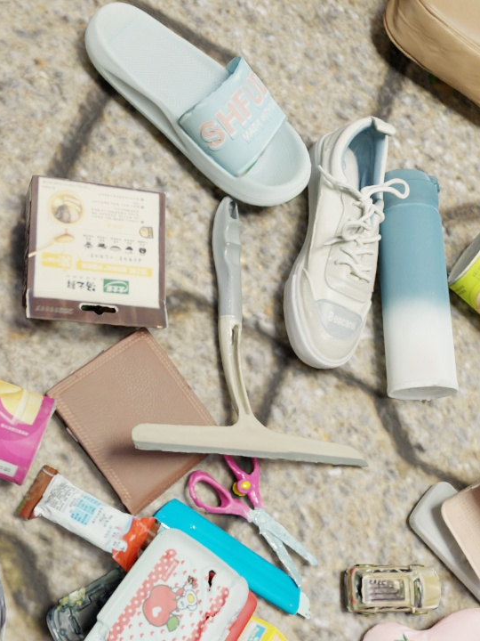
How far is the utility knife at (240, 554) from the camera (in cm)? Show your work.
Edge pixels: (158, 509), (309, 613)
Real size parallel to the image plane ≈ 14.9 cm
Size in the image = √((309 - 158)² + (613 - 509)²) = 183 px
Focal length ≈ 820 px
Depth = focal length × real size / size in the image = 820 × 14.9 / 183 = 66.8 cm
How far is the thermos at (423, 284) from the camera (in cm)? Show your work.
Edge pixels: (407, 169), (423, 400)
Real size parallel to the image plane ≈ 21.9 cm
Size in the image = √((423 - 407)² + (400 - 169)²) = 232 px
Depth = focal length × real size / size in the image = 820 × 21.9 / 232 = 77.4 cm
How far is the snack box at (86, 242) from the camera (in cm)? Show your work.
Edge pixels: (91, 183), (91, 323)
Real size parallel to the image plane ≈ 11.6 cm
Size in the image = 323 - 183 = 140 px
Depth = focal length × real size / size in the image = 820 × 11.6 / 140 = 67.9 cm
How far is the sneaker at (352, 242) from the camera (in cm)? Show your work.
Edge pixels: (371, 116), (322, 369)
Real size parallel to the image plane ≈ 23.2 cm
Size in the image = √((371 - 322)² + (369 - 116)²) = 258 px
Depth = focal length × real size / size in the image = 820 × 23.2 / 258 = 73.7 cm
